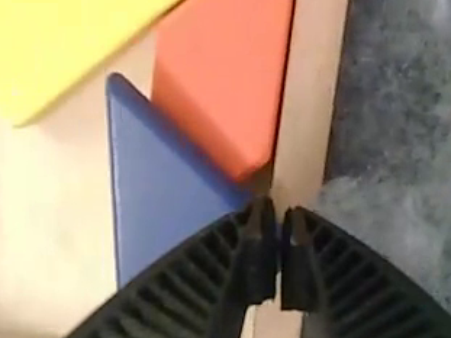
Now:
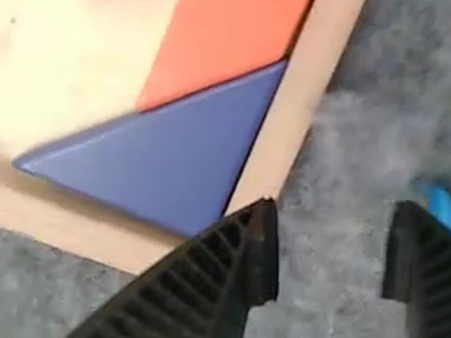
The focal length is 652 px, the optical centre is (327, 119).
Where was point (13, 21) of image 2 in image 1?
out of view
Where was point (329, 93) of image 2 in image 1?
[326, 183]
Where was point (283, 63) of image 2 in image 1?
[268, 160]
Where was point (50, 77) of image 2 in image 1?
[39, 235]
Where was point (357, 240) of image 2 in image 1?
hidden
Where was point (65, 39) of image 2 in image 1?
[46, 192]
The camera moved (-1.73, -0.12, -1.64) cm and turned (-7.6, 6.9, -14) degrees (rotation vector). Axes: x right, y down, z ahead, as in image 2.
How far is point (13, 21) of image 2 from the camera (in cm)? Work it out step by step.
Same point in image 1: out of view, so can't triangulate
Depth by eye ≈ 14.8 cm
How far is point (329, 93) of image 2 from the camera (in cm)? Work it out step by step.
Same point in image 1: (326, 183)
Lens distortion: small
Corrected for the turn = (326, 183) rotated by (7.6, -6.9, 14) degrees = (243, 85)
Parallax in x = 243 − 329 = -86 px
Pixels from centre = 243 − 327 = -84 px
Depth = (focal length × move right − pixels from centre × move ahead) / parallax = (652 × (-1.73) − (-84) × (-1.64)) / (-86) = (-1127.96 − 137.76) / (-86) = -1265.72 / (-86) = 14.7 cm
